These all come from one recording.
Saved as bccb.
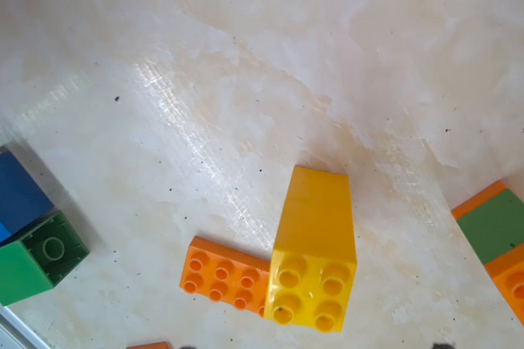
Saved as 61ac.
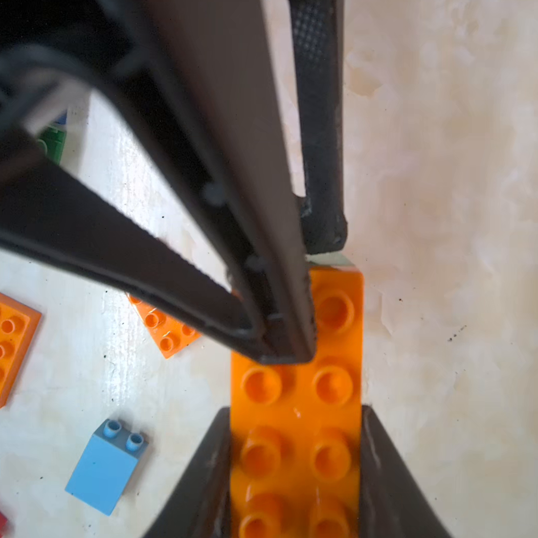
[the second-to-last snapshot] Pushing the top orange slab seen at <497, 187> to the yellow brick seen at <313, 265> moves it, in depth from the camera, closer
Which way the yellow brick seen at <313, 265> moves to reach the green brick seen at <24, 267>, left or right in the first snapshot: left.
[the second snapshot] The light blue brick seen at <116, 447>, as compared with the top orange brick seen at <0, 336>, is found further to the right in the image.
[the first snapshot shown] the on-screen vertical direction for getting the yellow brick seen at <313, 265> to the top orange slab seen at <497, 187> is up
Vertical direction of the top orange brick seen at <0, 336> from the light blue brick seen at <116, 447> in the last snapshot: up
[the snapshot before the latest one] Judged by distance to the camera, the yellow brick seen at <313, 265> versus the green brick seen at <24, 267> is closer.
